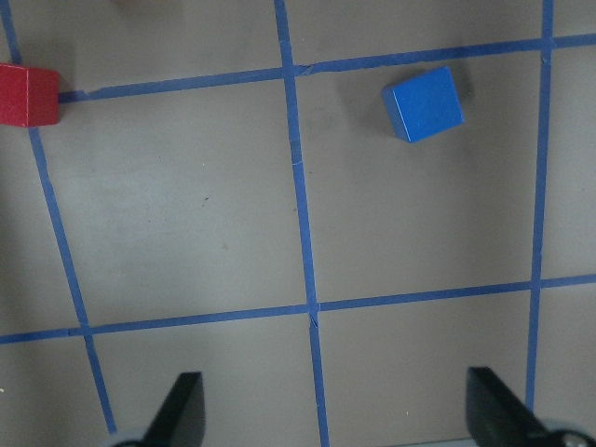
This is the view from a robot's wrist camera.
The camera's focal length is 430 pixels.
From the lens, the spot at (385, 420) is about 0.505m away.
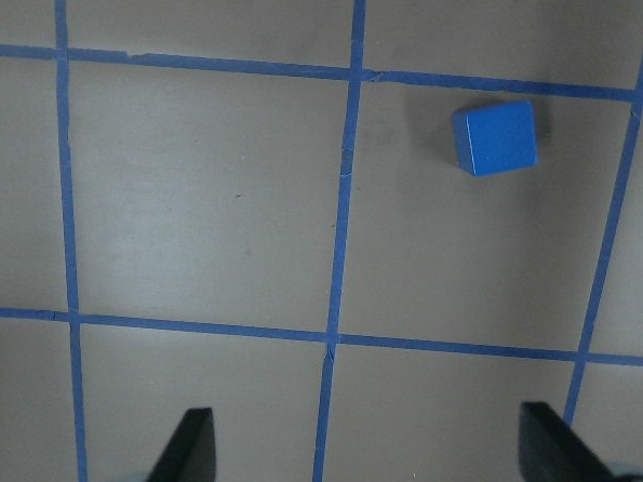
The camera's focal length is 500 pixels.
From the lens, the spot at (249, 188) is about 0.445m away.
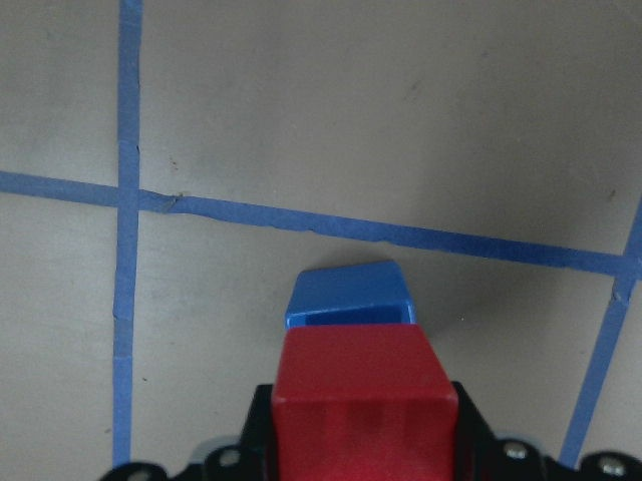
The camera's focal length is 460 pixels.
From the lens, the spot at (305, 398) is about 0.131m away.
